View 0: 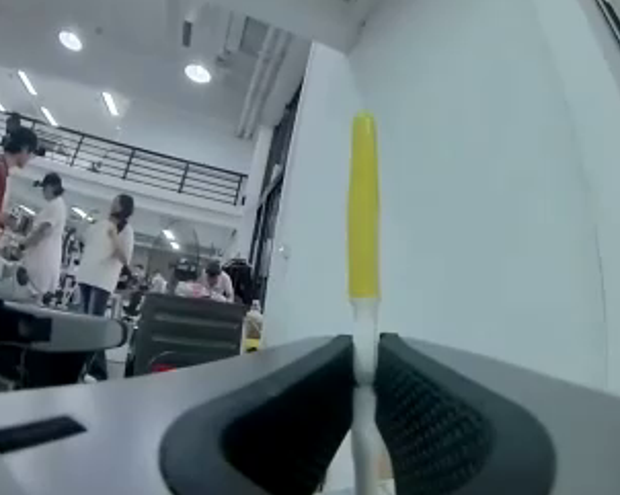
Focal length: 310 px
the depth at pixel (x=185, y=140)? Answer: 612.8 cm.
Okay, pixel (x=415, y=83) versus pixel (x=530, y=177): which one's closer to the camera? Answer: Pixel (x=530, y=177).
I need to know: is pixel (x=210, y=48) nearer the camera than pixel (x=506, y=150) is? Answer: Nope.
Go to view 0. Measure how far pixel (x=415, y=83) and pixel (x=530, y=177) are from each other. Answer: 62.3 cm.
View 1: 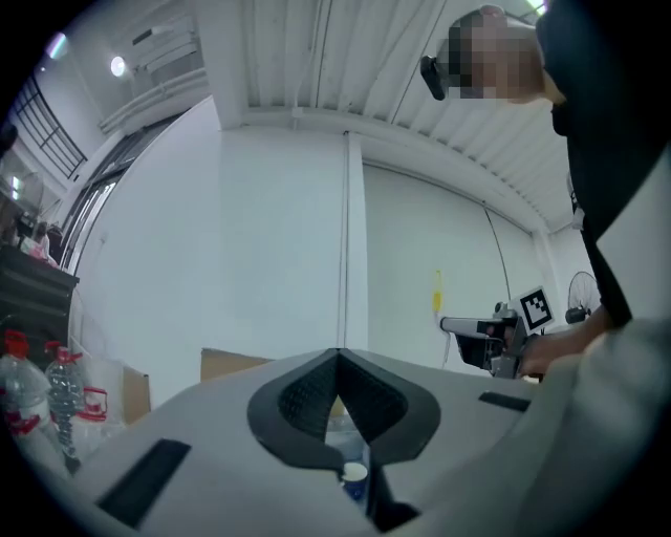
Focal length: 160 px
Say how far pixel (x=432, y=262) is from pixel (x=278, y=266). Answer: 108.0 cm.
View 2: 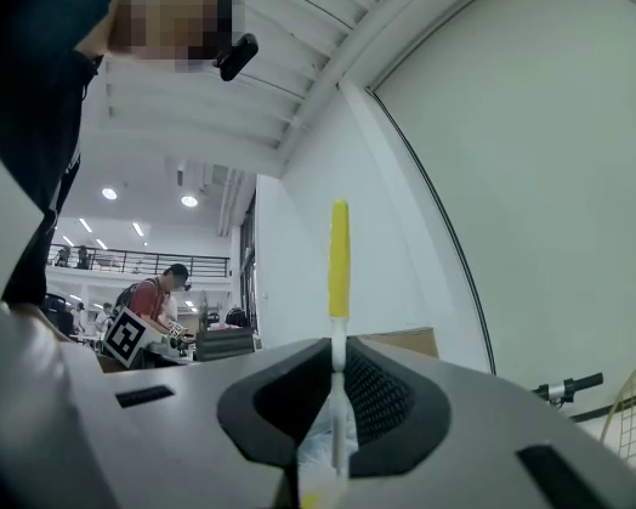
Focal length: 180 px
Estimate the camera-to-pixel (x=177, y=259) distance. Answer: 525.4 cm.
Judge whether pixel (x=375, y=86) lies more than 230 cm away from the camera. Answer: Nope.
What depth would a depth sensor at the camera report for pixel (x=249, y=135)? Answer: 173.1 cm.
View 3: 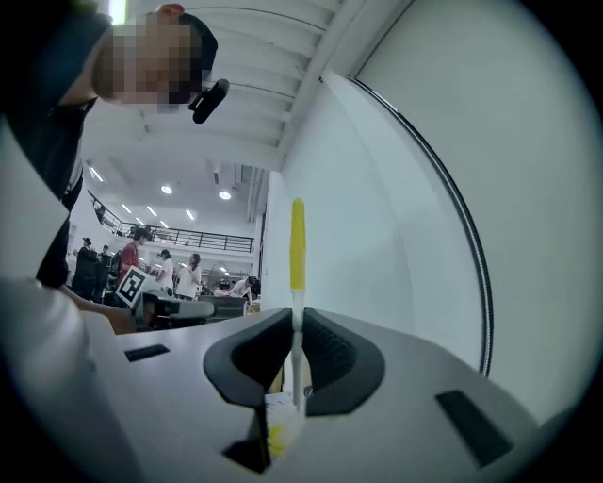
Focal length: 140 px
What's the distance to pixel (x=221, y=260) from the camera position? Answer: 569.1 cm.
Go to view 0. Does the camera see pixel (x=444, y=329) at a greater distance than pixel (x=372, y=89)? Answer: Nope.
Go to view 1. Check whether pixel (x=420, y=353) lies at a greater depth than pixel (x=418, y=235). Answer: Nope.
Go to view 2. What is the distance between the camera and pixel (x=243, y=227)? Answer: 612.4 cm.
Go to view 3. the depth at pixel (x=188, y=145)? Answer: 132.4 cm.
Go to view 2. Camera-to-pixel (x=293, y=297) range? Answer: 151.5 cm.
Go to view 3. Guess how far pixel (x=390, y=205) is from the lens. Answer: 32.1 cm.
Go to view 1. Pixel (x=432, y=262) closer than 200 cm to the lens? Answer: Yep.
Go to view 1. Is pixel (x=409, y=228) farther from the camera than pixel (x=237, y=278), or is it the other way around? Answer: Pixel (x=409, y=228).
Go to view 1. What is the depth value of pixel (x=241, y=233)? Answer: 73.1 cm.
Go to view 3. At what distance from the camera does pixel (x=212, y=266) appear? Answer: 554.6 cm.
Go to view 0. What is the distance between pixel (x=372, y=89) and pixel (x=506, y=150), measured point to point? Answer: 88.7 cm.
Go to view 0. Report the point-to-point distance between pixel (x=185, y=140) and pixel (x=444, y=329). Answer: 662.6 cm.
